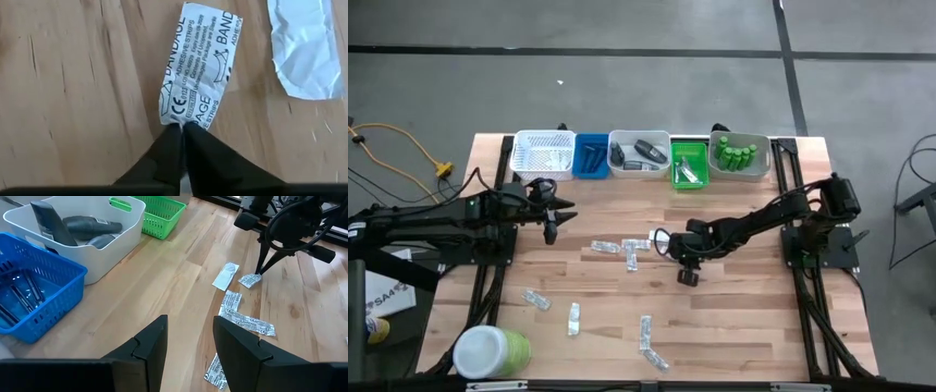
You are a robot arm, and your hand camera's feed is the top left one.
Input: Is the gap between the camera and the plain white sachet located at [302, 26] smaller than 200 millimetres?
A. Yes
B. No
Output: A
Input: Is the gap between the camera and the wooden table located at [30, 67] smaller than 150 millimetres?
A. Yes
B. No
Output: A
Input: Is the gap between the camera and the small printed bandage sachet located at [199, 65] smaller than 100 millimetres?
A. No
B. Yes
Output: B
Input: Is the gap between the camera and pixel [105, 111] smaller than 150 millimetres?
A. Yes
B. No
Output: A
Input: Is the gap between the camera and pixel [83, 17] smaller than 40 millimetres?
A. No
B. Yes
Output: A
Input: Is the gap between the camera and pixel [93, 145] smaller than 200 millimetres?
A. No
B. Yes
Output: B
